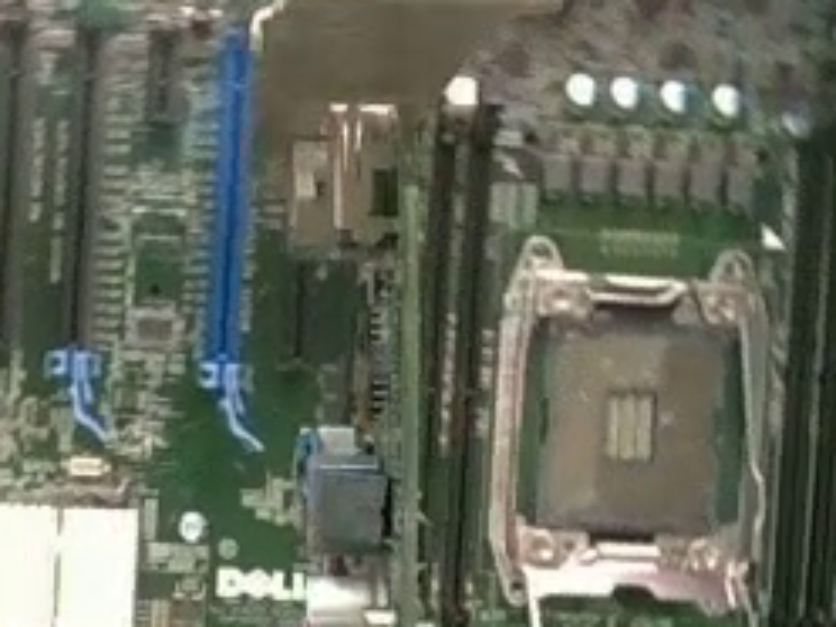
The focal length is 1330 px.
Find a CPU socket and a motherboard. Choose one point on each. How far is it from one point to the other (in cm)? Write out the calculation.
CPU socket: pixel (628, 412), depth ≈ 37.3 cm
Motherboard: pixel (652, 254), depth ≈ 37.3 cm
Gap in the image plane ≈ 4.5 cm
Depth gap = 37.3 − 37.3 = 0.0 cm
Straight-line distance = √(gap in the image plane² + depth gap²) = √(4.5² + 0.0²) = 4.5 cm
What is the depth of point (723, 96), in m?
0.367
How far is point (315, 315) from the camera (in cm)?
37.0
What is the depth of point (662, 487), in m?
0.372
